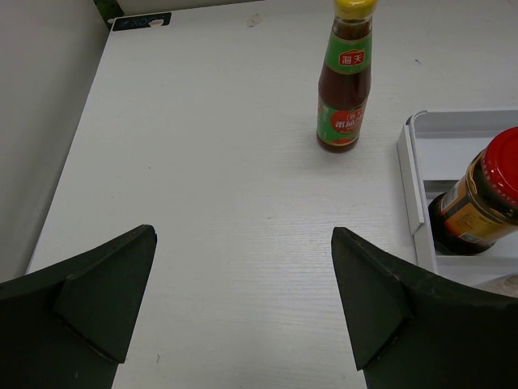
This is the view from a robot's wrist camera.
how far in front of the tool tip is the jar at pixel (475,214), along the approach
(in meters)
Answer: About 0.066 meters.
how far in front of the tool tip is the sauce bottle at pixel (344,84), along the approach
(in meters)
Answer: About 0.194 meters.
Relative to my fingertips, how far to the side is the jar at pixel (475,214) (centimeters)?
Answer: Right 18.0 centimeters.
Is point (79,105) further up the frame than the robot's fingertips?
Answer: Yes.
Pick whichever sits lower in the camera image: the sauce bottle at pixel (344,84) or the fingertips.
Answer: The fingertips.
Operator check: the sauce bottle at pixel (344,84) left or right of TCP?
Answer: Right.
